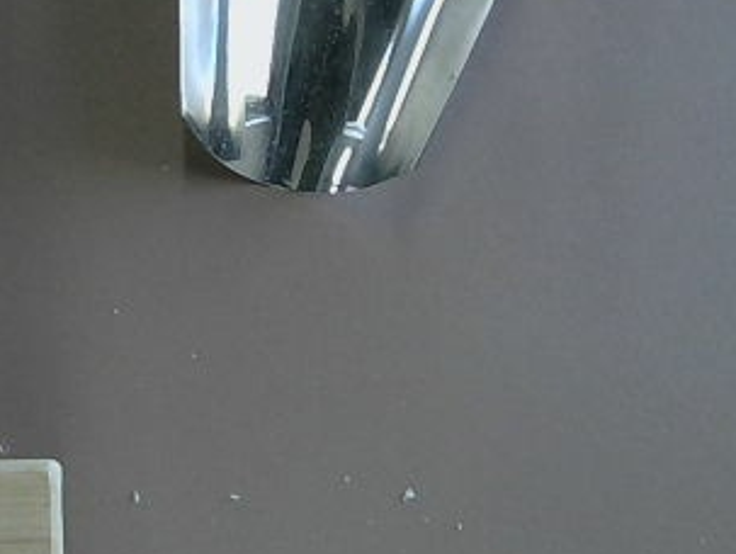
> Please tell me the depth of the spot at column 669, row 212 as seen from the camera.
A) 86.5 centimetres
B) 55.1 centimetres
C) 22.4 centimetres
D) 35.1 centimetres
D)
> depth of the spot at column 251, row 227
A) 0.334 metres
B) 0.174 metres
A)
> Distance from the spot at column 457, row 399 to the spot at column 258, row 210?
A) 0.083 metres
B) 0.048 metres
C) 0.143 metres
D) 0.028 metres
A)
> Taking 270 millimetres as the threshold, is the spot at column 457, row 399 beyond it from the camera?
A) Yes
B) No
A)
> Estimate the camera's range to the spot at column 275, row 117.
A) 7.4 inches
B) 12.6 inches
B)
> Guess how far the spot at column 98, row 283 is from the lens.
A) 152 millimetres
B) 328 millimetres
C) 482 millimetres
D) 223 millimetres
B)
